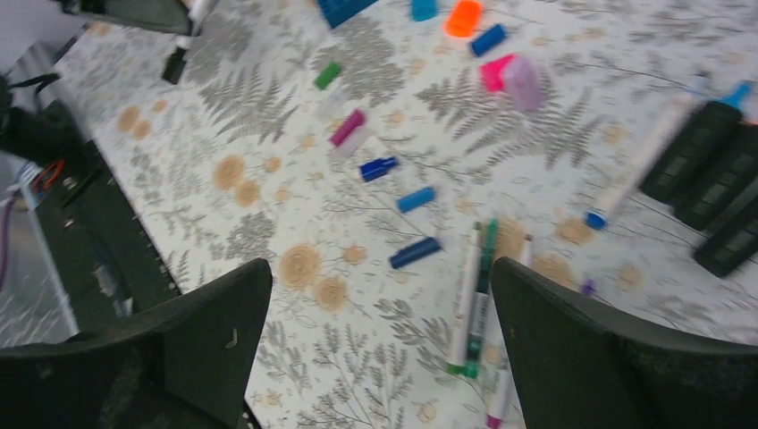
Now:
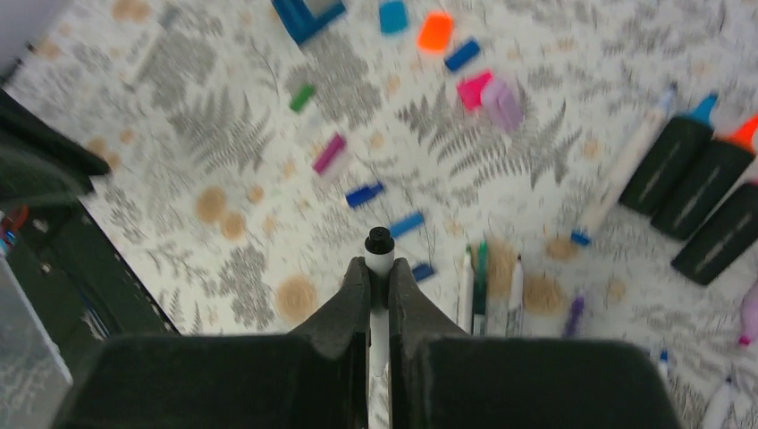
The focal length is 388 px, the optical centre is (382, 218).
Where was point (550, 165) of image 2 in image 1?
[568, 149]
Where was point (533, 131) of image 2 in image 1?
[553, 115]
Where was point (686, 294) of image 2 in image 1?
[705, 286]
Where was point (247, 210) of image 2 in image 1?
[262, 179]
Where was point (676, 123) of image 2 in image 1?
[708, 110]
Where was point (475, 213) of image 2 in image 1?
[488, 192]
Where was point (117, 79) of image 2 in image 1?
[158, 55]
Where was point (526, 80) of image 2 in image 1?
[551, 66]
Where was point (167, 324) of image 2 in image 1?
[171, 284]
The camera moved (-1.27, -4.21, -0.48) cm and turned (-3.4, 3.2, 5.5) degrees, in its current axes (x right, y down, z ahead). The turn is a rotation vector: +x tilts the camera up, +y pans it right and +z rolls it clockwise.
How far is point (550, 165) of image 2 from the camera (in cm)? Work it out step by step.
In image 1: (568, 149)
Lens distortion: small
Without the rotation = (568, 149) rotated by (3.4, -3.2, -5.5) degrees = (536, 111)
Shift in y = 111 − 165 = -54 px
Pixels from centre = 111 − 218 = -107 px
Depth = (focal length × move down − pixels from centre × move ahead) ÷ shift = (388 × (-4.21) − (-107) × (-0.48)) ÷ (-54) = (-1633.48 − 51.36) ÷ (-54) = -1684.84 ÷ (-54) = 31.2 cm
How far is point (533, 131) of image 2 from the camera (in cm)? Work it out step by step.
In image 1: (553, 115)
Lens distortion: small
Without the rotation = (553, 115) rotated by (3.4, -3.2, -5.5) degrees = (519, 78)
Shift in y = 78 − 131 = -53 px
Pixels from centre = 78 − 218 = -140 px
Depth = (focal length × move down − pixels from centre × move ahead) ÷ shift = (388 × (-4.21) − (-140) × (-0.48)) ÷ (-53) = (-1633.48 − 67.2) ÷ (-53) = -1700.68 ÷ (-53) = 32.1 cm
